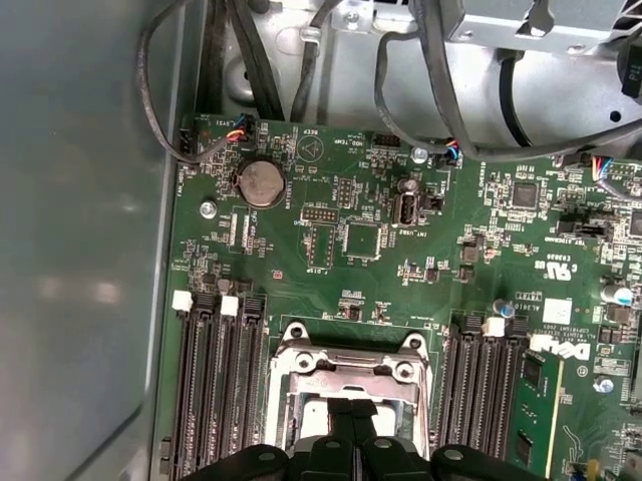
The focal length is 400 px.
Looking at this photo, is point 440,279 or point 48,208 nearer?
point 48,208

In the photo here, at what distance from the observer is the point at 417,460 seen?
9.8cm

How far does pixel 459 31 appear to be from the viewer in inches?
4.25

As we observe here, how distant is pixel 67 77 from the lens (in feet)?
0.343

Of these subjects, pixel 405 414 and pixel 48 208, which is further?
pixel 405 414

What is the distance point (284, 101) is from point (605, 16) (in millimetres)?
134

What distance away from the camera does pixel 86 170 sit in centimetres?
11.8

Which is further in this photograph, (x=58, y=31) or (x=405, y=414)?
(x=405, y=414)

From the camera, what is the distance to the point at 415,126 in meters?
0.197

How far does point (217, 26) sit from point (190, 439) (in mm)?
200

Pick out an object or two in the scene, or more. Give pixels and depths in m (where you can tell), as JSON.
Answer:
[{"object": "cover", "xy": [351, 364], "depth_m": 0.182}, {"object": "cpu", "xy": [322, 412]}]

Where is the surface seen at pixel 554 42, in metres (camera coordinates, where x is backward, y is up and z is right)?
(-0.108, 0.056, 0.064)

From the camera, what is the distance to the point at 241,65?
19.5 cm

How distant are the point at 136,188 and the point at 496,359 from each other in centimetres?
17.2

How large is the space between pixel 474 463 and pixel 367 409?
4.7 centimetres

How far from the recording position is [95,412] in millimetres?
137

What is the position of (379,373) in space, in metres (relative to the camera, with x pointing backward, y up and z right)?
(-0.183, -0.059, 0.027)

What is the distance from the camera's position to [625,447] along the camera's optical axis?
190 mm
